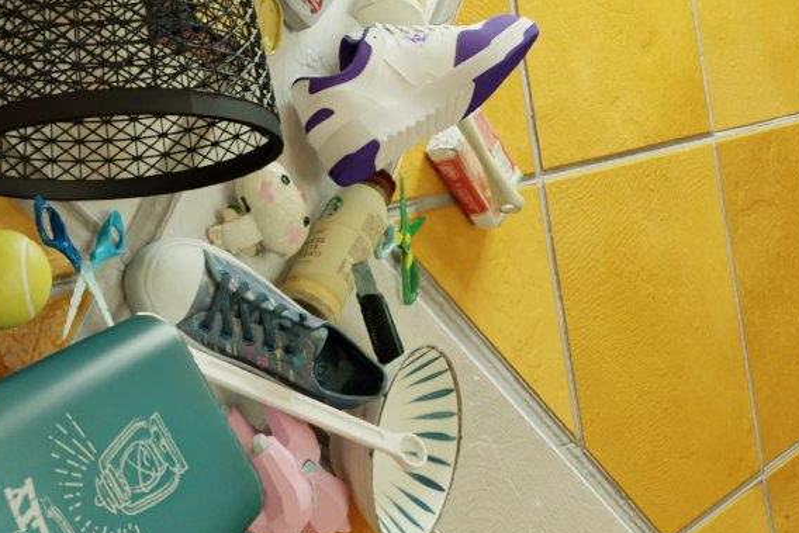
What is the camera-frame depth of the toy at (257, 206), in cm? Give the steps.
Opposite edges: (206, 230), (309, 230)
Physical size across the line of sight ≈ 8.4 cm
Size in the image = 309 - 206 = 103 px
Focal length ≈ 1290 px
Depth = focal length * physical size / size in the image = 1290 * 8.4 / 103 = 105.2 cm
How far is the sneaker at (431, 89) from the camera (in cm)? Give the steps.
Opposite edges: (326, 175), (533, 21)
Physical size across the line of sight ≈ 22.7 cm
Size in the image = sqrt((533 - 326)^2 + (175 - 21)^2) = 258 px
Depth = focal length * physical size / size in the image = 1290 * 22.7 / 258 = 113.5 cm
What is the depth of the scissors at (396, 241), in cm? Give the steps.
Opposite edges: (397, 179), (407, 305)
Physical size across the line of sight ≈ 11.8 cm
Size in the image = sqrt((407 - 397)^2 + (305 - 179)^2) = 126 px
Depth = focal length * physical size / size in the image = 1290 * 11.8 / 126 = 120.8 cm
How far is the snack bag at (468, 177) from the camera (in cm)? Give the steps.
Opposite edges: (442, 131), (501, 223)
Physical size across the line of sight ≈ 10.9 cm
Size in the image = sqrt((501 - 442)^2 + (223 - 131)^2) = 109 px
Depth = focal length * physical size / size in the image = 1290 * 10.9 / 109 = 129.0 cm
